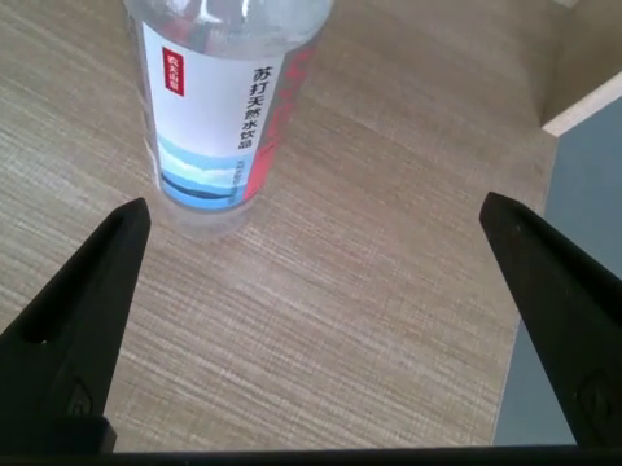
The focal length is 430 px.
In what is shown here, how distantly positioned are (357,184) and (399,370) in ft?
0.386

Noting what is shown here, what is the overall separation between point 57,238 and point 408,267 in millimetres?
206

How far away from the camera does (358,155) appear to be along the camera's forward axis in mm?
286

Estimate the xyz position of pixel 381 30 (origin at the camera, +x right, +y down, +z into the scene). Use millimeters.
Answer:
(52, -152, 320)

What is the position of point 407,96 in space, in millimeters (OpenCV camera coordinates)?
(70, -100, 313)

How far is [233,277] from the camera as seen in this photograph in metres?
0.238

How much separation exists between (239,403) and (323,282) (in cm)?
8.2

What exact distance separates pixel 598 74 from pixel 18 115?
382 millimetres

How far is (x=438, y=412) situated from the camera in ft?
0.813

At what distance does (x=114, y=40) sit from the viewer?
264 mm

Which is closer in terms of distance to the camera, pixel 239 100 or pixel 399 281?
pixel 239 100

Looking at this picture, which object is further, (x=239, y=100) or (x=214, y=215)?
(x=214, y=215)

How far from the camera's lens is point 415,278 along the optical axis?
0.271 metres

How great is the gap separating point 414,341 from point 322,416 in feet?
0.236

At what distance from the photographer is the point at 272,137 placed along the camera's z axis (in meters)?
0.154

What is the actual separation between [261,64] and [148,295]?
15.5 cm

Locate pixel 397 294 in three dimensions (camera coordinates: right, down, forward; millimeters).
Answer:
(52, 38, 264)

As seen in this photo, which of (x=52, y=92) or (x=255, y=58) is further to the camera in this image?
(x=52, y=92)

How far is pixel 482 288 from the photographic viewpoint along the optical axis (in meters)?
0.283

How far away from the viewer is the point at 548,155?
13.30 inches

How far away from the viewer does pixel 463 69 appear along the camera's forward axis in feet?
1.109
